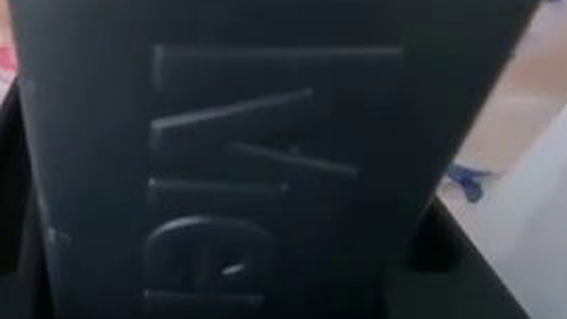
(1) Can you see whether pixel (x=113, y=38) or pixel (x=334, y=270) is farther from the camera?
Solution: pixel (x=334, y=270)
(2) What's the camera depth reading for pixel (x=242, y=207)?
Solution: approx. 6.2 centimeters
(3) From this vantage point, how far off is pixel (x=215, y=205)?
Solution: approx. 6.1 centimeters
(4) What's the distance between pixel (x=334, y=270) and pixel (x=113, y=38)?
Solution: approx. 3.6 centimeters
